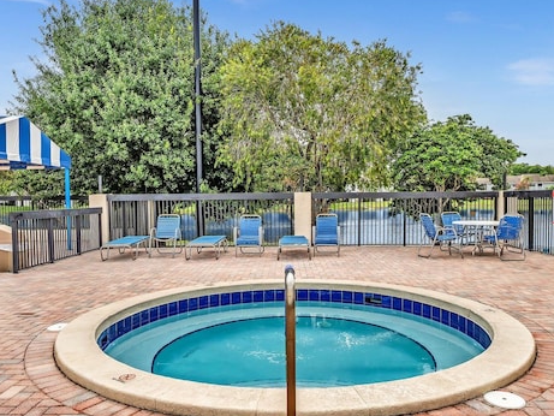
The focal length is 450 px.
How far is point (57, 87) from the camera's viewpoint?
56.9 feet

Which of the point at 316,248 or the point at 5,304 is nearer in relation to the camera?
the point at 5,304

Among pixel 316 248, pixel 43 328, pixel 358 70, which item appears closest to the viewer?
pixel 43 328

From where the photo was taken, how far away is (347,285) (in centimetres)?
653

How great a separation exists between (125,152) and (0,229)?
23.9 feet

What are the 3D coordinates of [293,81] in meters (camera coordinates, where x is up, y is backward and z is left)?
(4.17, -15.02, -0.56)

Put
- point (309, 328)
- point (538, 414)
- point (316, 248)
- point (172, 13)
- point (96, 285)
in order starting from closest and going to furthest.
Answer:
point (538, 414)
point (309, 328)
point (96, 285)
point (316, 248)
point (172, 13)

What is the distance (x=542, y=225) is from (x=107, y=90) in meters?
13.3

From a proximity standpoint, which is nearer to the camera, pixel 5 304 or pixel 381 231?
pixel 5 304

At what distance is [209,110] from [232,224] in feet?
18.2

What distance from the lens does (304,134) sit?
1577 centimetres

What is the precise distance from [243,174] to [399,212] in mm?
5475

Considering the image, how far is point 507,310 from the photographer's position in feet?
16.5

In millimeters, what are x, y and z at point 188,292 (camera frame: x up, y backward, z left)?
(-1145, -6145, 1199)

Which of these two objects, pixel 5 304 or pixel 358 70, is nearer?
pixel 5 304

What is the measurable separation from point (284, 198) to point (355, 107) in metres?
4.50

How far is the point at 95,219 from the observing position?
11.8 meters

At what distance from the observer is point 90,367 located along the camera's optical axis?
3343 millimetres

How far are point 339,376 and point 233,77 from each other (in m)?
12.1

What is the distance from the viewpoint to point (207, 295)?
6.33m

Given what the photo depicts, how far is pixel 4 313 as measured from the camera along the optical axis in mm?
5318

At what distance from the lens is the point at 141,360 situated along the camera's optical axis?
462 cm

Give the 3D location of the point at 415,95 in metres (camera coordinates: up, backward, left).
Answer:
(3.89, -15.66, -4.79)
